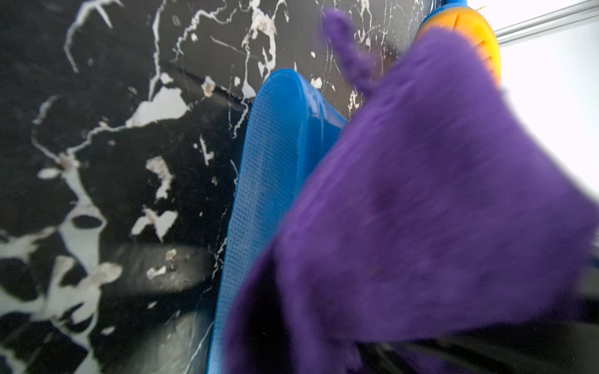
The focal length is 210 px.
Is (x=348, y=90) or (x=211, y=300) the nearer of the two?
(x=211, y=300)

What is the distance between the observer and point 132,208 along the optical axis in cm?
7.7

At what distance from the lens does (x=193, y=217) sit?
0.304ft

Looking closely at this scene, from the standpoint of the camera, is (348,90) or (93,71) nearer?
(93,71)

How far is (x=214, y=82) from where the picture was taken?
9.6cm

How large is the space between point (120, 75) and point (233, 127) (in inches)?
1.76

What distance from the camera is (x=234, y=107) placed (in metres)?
0.104

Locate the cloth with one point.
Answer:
(437, 210)

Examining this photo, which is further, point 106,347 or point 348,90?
point 348,90

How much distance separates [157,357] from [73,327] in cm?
3.3

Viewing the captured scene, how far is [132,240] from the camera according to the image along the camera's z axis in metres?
0.078

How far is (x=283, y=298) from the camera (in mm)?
64

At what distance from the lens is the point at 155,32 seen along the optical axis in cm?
7.9

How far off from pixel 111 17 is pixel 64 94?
29 mm

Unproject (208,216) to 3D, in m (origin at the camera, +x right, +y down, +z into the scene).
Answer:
(-0.039, 0.015, 0.098)

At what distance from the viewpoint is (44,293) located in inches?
2.49

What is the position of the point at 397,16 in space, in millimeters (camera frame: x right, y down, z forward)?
(119, -176, 237)

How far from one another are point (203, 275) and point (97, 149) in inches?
2.45
